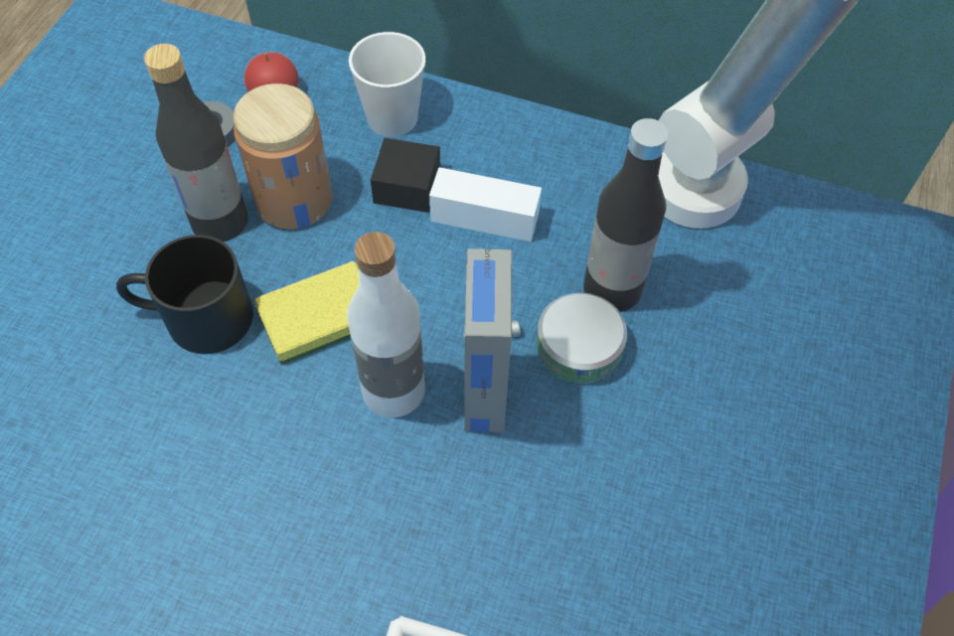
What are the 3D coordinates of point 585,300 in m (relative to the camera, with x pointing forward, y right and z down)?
(0.948, 0.105, -0.017)

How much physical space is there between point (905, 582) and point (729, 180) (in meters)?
0.427

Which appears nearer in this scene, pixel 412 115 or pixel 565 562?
pixel 565 562

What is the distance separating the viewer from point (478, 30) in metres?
1.514

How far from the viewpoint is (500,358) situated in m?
0.791

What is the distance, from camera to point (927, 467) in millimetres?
900

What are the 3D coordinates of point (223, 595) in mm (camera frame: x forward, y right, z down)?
(831, -215, 235)

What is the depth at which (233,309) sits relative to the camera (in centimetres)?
91.9

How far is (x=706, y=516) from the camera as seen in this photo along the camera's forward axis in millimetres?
873

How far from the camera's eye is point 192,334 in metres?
0.920

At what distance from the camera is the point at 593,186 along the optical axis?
1066 mm

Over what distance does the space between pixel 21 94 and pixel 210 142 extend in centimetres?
36.3

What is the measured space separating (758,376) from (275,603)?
1.616 feet

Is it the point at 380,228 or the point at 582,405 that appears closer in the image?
the point at 582,405

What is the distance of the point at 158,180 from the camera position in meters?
1.063

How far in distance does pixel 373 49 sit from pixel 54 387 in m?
0.478

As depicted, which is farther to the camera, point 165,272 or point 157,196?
point 157,196

